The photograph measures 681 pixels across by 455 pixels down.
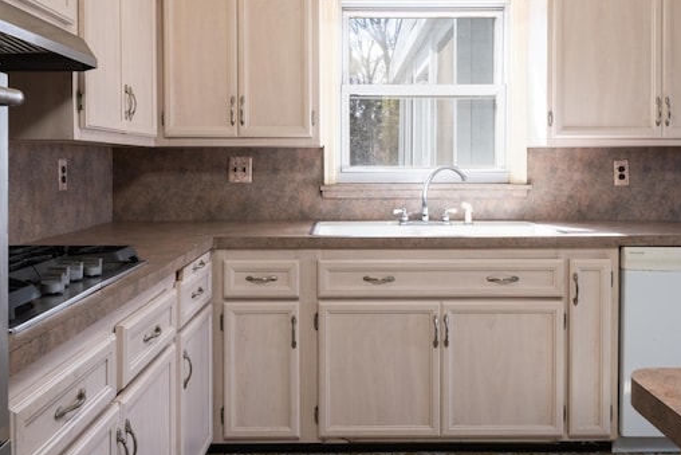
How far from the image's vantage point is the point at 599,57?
2.93m

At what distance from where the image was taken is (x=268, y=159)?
3308mm

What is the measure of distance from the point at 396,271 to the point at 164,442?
1058 mm

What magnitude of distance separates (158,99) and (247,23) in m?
0.49

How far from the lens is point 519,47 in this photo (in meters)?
3.28

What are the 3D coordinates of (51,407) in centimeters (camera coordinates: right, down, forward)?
(-50, 31, 124)

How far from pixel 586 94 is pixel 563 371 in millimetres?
1160

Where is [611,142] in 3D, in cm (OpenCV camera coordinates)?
(116, -36, 298)

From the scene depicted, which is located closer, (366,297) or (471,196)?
(366,297)

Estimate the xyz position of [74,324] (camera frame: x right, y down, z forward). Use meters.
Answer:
(-0.48, 0.18, 1.30)

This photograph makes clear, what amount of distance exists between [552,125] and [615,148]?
505mm

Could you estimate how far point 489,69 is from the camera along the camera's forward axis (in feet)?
11.1

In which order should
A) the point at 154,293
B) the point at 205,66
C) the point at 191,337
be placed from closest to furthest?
the point at 154,293
the point at 191,337
the point at 205,66

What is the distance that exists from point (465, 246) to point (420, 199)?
2.29 ft

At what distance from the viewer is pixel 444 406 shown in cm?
270

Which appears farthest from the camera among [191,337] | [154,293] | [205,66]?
[205,66]

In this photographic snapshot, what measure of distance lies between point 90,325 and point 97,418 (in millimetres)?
216

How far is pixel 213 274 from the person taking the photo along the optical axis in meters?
2.67

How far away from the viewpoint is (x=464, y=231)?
2944 mm

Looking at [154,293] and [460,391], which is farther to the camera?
[460,391]

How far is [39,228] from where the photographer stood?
2.50 m

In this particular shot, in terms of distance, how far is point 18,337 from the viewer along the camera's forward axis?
1118 millimetres
